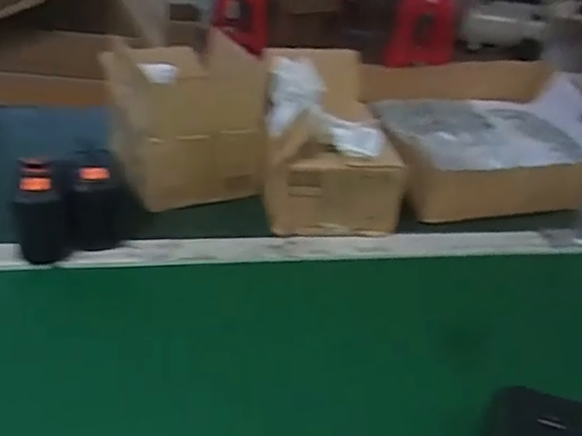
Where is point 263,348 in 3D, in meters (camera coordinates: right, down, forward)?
(-0.026, 0.123, 0.615)

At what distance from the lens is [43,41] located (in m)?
1.804

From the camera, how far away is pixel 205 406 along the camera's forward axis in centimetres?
59.5

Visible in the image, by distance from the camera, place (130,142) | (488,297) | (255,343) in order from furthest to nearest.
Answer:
(488,297)
(130,142)
(255,343)

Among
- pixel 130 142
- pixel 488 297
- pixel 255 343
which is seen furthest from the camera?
pixel 488 297

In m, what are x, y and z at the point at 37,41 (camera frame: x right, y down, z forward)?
(-0.700, -0.487, 1.801)

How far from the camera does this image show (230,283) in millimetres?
632

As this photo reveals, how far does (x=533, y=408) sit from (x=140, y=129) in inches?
20.96

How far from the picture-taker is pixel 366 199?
812mm

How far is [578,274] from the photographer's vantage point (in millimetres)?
883

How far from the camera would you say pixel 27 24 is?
1.774 meters

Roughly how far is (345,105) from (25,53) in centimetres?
123.8

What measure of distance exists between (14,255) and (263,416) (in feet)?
1.104

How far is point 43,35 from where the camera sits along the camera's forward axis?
1.799m

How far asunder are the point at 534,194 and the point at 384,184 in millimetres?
217

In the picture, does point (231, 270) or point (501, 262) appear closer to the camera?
point (231, 270)

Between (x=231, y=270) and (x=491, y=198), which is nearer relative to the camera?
(x=231, y=270)

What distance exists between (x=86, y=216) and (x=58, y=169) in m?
0.060

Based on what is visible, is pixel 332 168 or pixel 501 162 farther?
pixel 501 162

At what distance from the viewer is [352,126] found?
858 millimetres

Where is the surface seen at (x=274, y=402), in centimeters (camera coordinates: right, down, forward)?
(-1.5, 17.0, 59.8)

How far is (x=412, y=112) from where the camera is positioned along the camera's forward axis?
3.791 ft

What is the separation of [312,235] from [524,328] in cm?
34.7
